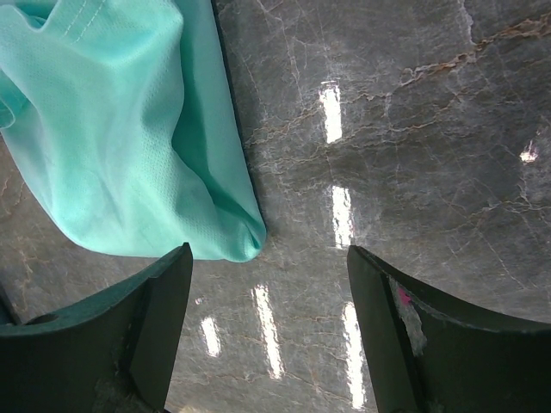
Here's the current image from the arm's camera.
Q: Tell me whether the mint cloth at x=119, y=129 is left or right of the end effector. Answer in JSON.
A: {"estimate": "left"}
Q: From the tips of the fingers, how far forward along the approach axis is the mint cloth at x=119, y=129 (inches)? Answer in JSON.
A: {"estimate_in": 2.8}
